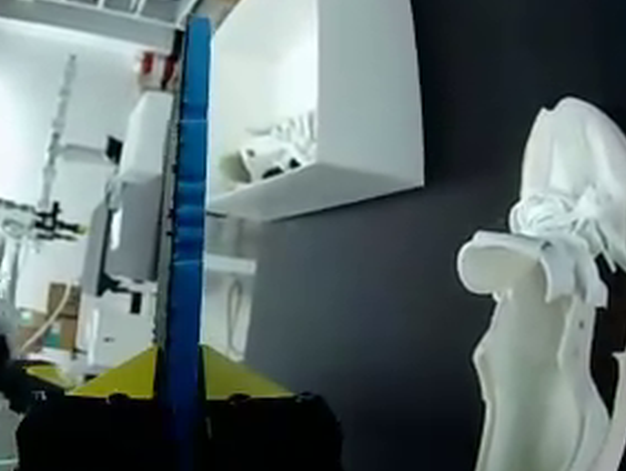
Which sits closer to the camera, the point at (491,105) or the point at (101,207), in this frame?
the point at (491,105)
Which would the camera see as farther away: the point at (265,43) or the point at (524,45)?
the point at (265,43)
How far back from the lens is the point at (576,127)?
approximately 28.2 centimeters
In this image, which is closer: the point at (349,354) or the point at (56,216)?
the point at (349,354)
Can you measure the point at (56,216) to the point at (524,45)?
approximately 156.1 centimeters
